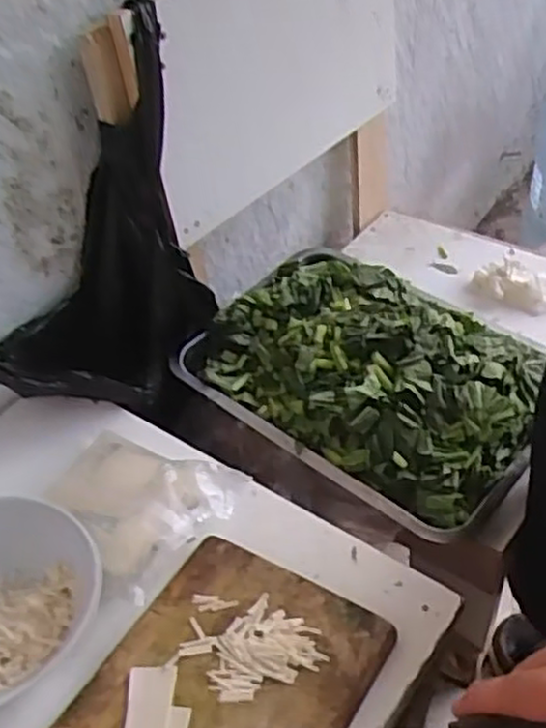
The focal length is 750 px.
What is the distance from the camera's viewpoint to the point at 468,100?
46.14 inches

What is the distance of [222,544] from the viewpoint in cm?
53.0

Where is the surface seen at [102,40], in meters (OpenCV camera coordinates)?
(-0.128, -0.243, 0.581)

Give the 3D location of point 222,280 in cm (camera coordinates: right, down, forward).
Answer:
(-5.6, -9.1, 83.8)

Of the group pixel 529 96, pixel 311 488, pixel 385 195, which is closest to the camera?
pixel 311 488

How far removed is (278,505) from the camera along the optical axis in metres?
0.572

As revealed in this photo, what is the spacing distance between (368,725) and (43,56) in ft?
1.729

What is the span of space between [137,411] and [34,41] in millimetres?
297

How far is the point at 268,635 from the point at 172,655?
63mm

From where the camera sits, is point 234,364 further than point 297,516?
Yes

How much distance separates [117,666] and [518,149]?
1.203 metres

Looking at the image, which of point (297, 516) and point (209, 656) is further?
point (297, 516)

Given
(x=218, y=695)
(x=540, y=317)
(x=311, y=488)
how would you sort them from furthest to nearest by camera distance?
(x=540, y=317)
(x=311, y=488)
(x=218, y=695)

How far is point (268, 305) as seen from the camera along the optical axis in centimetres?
75.6

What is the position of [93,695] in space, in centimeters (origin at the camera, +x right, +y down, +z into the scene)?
(-11.3, 20.9, 45.8)

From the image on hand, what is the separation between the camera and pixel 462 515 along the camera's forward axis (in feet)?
2.003

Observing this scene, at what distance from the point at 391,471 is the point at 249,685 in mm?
244

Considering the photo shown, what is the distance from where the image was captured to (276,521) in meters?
0.554

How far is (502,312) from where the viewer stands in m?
0.826

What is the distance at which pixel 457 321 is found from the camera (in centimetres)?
71.6

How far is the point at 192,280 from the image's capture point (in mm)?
712

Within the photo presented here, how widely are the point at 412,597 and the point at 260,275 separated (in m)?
0.479
